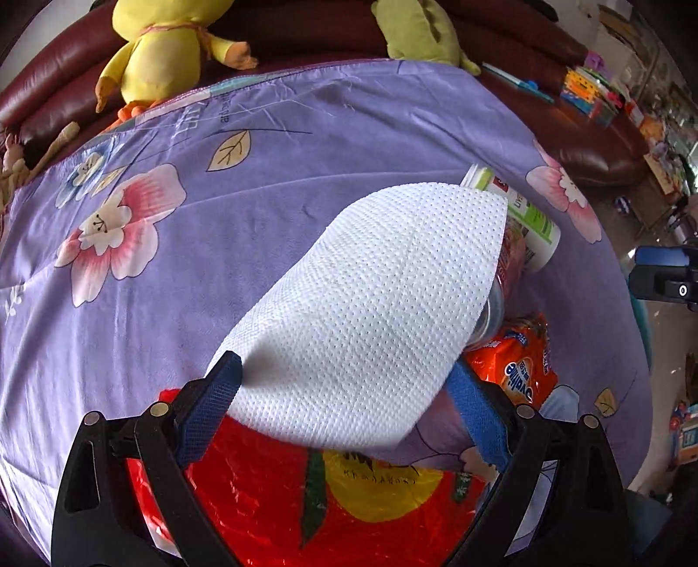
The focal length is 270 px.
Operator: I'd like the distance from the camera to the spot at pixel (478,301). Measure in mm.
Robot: 97
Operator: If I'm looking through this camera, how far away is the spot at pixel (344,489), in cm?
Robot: 9.5
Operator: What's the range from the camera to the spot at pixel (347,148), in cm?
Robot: 23.6
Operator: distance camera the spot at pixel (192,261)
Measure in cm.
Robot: 17.5
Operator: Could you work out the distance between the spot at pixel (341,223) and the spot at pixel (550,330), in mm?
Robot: 185
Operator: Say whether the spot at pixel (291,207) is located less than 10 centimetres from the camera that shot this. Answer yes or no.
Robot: no
